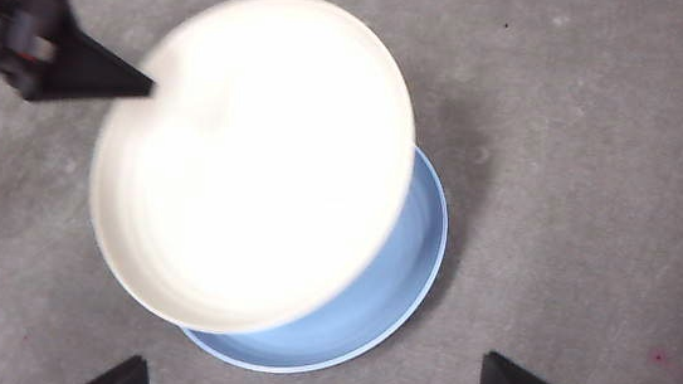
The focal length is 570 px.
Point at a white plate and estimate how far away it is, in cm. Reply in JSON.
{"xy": [249, 186], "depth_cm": 34.2}
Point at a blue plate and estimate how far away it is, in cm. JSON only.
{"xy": [386, 293], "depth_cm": 36.1}
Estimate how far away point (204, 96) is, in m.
0.351
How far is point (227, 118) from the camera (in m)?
0.350
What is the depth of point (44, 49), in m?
0.294
